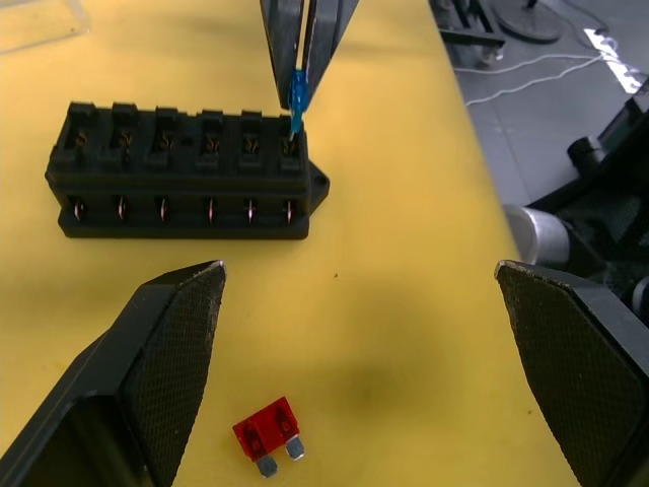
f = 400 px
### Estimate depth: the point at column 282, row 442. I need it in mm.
The point at column 282, row 442 sits about 122 millimetres away.

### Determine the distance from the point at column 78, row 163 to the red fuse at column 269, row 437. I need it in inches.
About 4.4 inches apart.

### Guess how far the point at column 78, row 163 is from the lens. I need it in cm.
I'd say 13.7 centimetres.

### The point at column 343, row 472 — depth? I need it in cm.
Approximately 12.3 centimetres.

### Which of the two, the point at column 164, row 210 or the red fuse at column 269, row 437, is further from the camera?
I'd go with the point at column 164, row 210.

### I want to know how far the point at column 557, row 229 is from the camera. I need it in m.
It's about 0.367 metres away.

